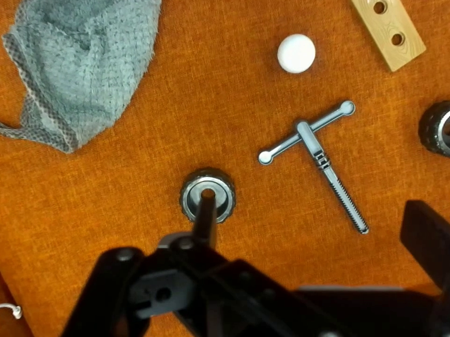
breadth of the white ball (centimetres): 3.7
